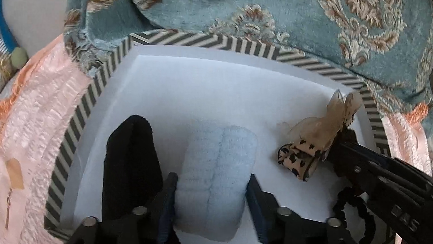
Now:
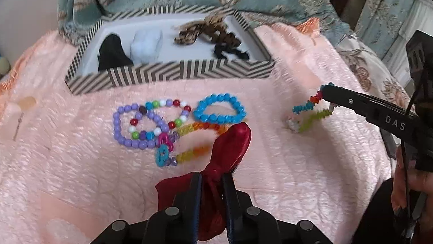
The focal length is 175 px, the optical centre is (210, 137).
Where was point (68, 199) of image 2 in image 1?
out of view
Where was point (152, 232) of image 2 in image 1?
on the gripper
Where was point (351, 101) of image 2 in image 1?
moved
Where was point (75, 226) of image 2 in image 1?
out of view
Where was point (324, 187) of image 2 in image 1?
out of view
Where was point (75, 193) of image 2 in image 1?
out of view
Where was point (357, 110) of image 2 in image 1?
moved
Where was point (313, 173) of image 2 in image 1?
out of view
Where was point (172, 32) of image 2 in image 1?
[269, 115]
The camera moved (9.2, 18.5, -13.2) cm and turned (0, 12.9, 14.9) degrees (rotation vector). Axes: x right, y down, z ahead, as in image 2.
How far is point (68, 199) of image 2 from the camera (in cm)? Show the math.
Match in image 1: out of view, so can't triangulate
Depth ~ 13.2 cm
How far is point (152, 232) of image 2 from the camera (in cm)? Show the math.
Match in image 1: it moves with the camera, so can't triangulate
Depth ~ 6.2 cm
